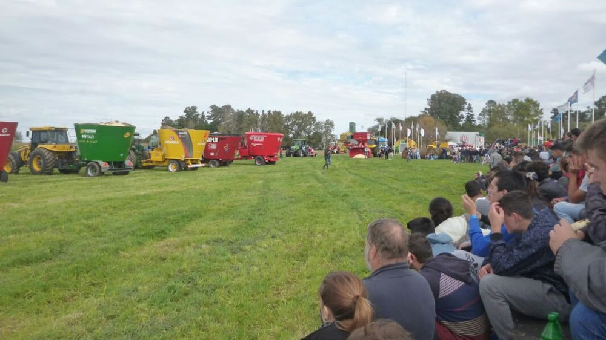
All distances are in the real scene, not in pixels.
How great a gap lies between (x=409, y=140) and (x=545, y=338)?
53270 mm

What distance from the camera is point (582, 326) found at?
234 centimetres

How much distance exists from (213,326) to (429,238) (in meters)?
2.27

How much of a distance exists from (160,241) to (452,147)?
4501cm

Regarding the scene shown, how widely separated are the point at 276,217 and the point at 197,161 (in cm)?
1758

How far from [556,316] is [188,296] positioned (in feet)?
13.2

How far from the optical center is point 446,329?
10.9 ft

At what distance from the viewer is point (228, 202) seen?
1270 cm

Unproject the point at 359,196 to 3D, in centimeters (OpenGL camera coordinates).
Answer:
(170, -81, -1391)

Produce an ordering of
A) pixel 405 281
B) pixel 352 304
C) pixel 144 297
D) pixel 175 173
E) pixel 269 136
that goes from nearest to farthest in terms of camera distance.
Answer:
pixel 352 304 → pixel 405 281 → pixel 144 297 → pixel 175 173 → pixel 269 136

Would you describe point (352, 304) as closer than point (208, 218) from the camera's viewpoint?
Yes

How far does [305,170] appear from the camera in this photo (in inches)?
1001

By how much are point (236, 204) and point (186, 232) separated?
3522 mm

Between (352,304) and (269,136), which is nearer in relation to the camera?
(352,304)

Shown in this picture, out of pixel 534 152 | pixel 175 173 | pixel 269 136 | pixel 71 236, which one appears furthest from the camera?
pixel 269 136

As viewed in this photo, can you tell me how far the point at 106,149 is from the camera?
21156 millimetres

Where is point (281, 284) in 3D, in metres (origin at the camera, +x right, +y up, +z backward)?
(-0.27, -1.46, -5.90)

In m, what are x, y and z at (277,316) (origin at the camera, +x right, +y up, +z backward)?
(-0.26, -1.54, -4.88)

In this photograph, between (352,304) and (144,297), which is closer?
(352,304)

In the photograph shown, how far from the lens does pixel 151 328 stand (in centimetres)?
458

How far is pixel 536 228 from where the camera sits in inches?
117

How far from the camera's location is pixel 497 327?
3049mm

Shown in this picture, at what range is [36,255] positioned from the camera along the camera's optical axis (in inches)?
276
